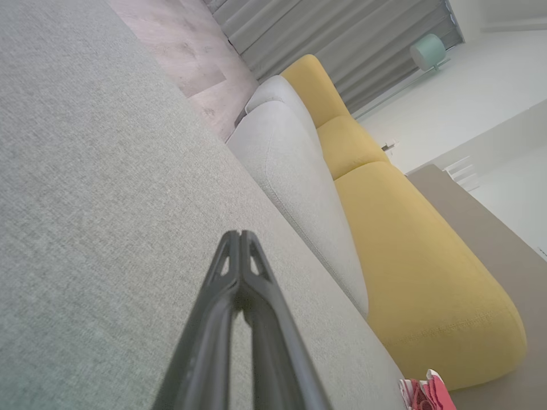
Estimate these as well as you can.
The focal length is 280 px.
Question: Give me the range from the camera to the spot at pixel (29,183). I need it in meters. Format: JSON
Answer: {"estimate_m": 0.121}

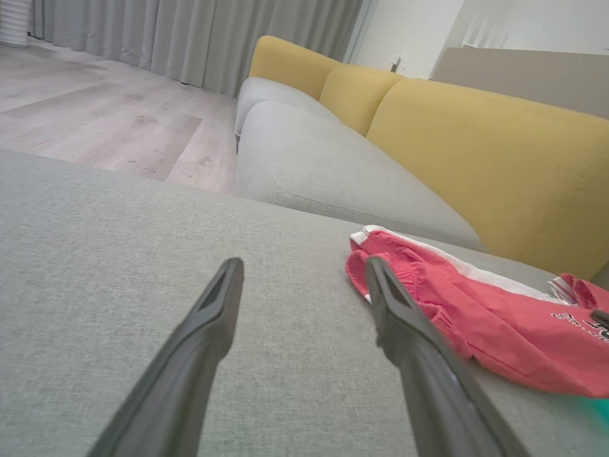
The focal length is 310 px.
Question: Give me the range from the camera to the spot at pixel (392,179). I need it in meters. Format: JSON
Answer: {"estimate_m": 0.820}

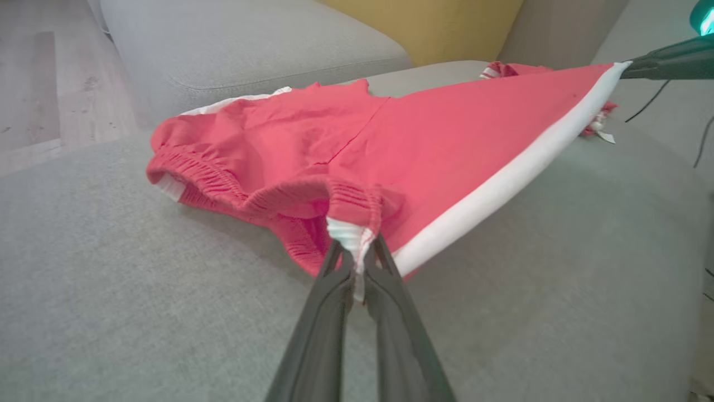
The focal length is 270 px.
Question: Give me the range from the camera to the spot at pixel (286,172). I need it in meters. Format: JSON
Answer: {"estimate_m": 0.216}

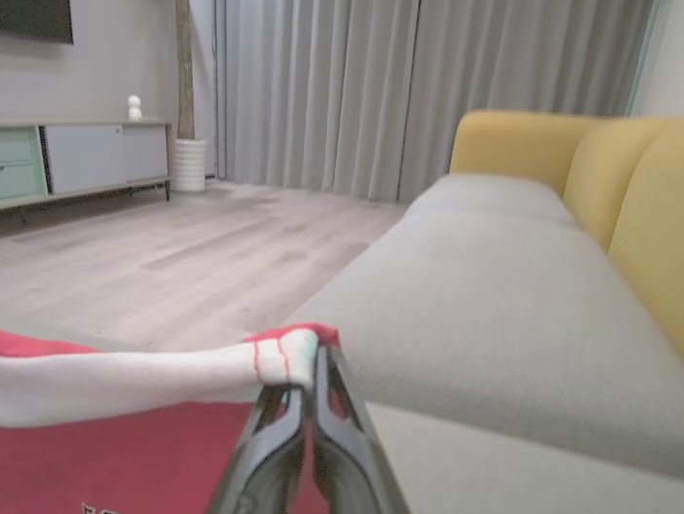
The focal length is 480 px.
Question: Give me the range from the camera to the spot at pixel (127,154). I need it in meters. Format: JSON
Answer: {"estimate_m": 2.703}

